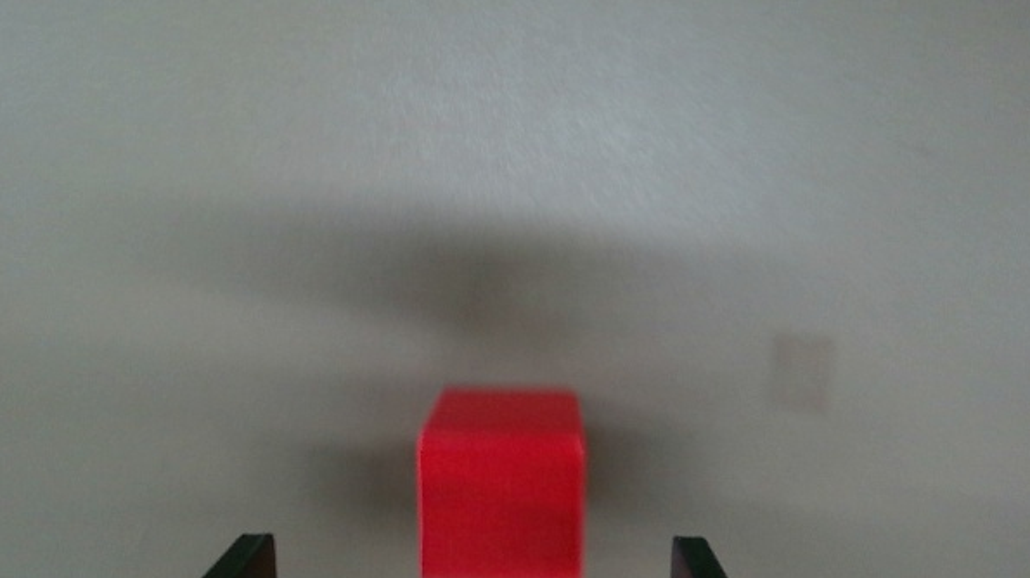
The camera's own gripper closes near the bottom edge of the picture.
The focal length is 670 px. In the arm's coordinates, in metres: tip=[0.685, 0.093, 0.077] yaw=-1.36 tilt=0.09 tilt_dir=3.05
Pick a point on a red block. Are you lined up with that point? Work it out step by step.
Red block: at (502, 487)
Where the gripper would land: (483, 507)
Offset right in the picture: about 0.005 m
Offset up in the picture: about 0.006 m
Picture right, in the arm's axes = (cos(yaw), sin(yaw)) = (cos(-1.36), sin(-1.36)) = (0.209, -0.978)
Picture up, in the arm's axes = (-sin(yaw), cos(yaw)) = (0.978, 0.209)
Move = offset right * picture right + offset up * picture up = 0.005 * (0.209, -0.978) + 0.006 * (0.978, 0.209) = (0.007, -0.004) m
New position = tip + move = (0.685, 0.093) + (0.007, -0.004) = (0.692, 0.089) m
Length of the move = sqrt(0.007^2 + (-0.004)^2) = 0.008 m
Lined up (within 0.02 m)? 0.008 < 0.02, so yes
